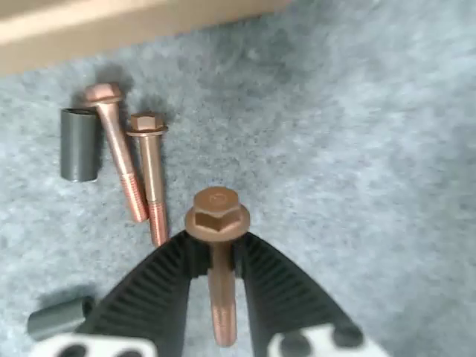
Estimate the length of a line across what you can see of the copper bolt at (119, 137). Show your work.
True size ≈ 5.9 cm
Endpoints: (98, 84), (141, 193)
Size in pixels = √((141 − 98)² + (193 − 84)²) = 117 px
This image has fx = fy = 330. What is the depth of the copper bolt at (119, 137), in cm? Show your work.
Depth = focal length × true size ÷ size in pixels = 330 × 5.9 ÷ 117 = 16.6 cm
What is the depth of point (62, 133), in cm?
16.3
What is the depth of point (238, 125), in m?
0.181
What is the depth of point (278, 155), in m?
0.188
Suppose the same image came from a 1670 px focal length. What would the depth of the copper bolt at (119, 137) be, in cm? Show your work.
Depth = focal length × true size ÷ size in pixels = 1670 × 5.9 ÷ 117 = 84.2 cm
